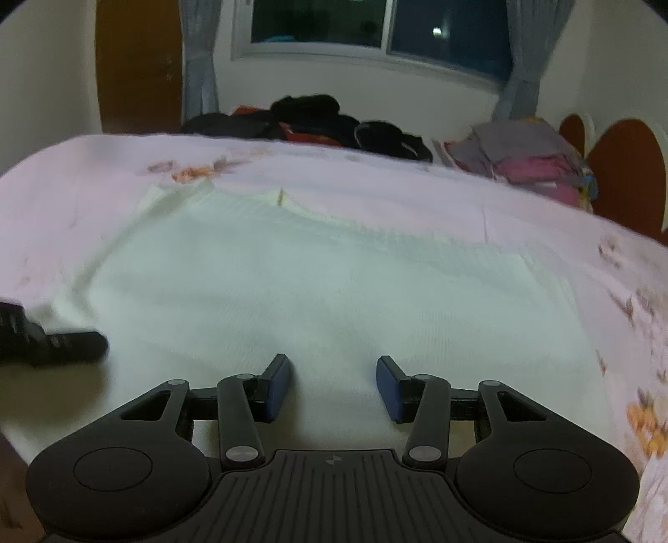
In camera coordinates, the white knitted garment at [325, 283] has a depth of 20.3 centimetres.
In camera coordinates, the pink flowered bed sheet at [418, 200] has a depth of 31.0 centimetres.
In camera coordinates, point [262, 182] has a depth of 29.8 centimetres.
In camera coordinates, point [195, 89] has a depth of 140.4 centimetres.
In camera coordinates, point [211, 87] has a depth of 146.1 centimetres.
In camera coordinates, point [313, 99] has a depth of 121.9 centimetres.
